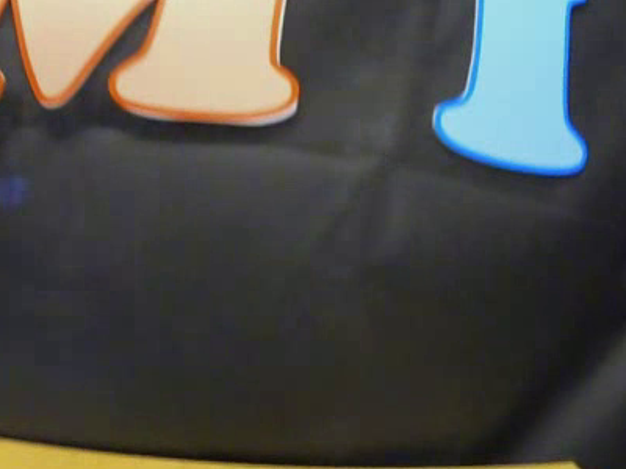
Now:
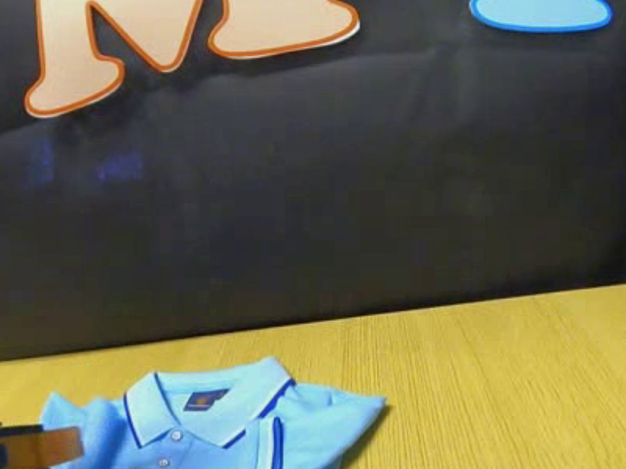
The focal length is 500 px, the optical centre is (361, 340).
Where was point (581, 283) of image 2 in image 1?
[455, 462]
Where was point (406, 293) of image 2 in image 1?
[252, 442]
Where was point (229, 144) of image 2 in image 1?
[88, 222]
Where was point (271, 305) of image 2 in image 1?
[92, 427]
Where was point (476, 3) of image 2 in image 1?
[441, 113]
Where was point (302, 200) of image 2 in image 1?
[155, 314]
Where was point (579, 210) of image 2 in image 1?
[476, 376]
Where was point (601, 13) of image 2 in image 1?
[574, 155]
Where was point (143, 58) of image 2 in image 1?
[29, 81]
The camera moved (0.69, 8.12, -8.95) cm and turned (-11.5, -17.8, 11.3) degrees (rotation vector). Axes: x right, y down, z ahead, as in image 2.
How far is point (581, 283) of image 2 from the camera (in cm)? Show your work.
Same point in image 1: (455, 462)
Lens distortion: too large to triangulate
Depth ≈ 58.9 cm
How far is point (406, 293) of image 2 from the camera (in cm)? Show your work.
Same point in image 1: (252, 442)
Lens distortion: too large to triangulate
Depth ≈ 57.1 cm
